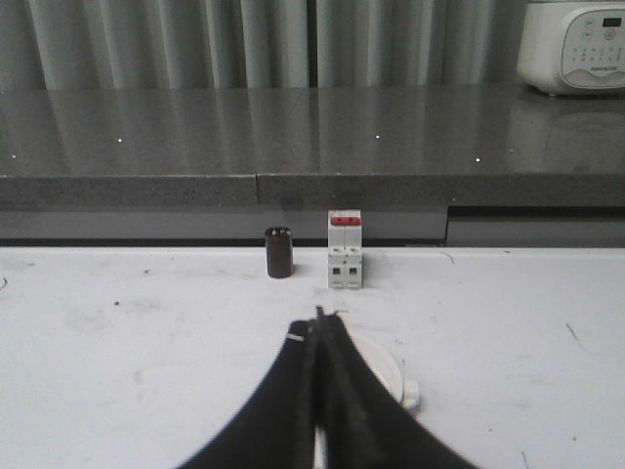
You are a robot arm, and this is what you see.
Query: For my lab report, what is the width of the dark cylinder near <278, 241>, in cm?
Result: Roughly 2.7 cm
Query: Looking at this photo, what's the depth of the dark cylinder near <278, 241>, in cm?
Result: Roughly 51.6 cm
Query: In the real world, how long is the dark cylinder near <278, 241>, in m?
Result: Roughly 0.057 m
